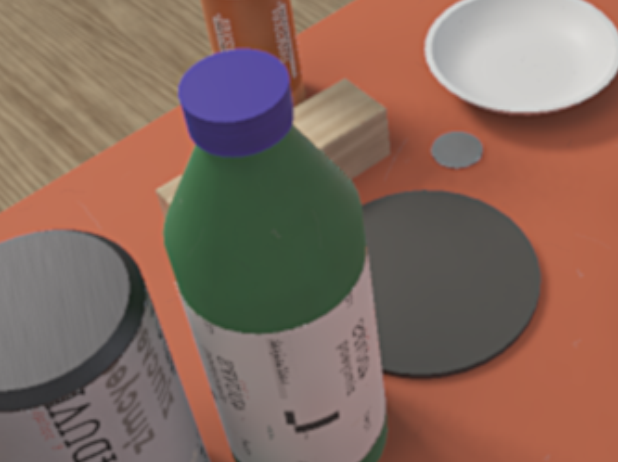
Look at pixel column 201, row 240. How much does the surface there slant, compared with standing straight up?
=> 26°
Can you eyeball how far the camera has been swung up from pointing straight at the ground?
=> 42°
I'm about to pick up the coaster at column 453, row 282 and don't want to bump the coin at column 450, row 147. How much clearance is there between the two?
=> 1.8cm
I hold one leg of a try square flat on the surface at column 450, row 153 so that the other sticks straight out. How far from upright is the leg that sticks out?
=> 0°
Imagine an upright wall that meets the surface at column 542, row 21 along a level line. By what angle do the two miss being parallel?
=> 55°
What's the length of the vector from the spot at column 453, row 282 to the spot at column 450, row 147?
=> 8.6cm
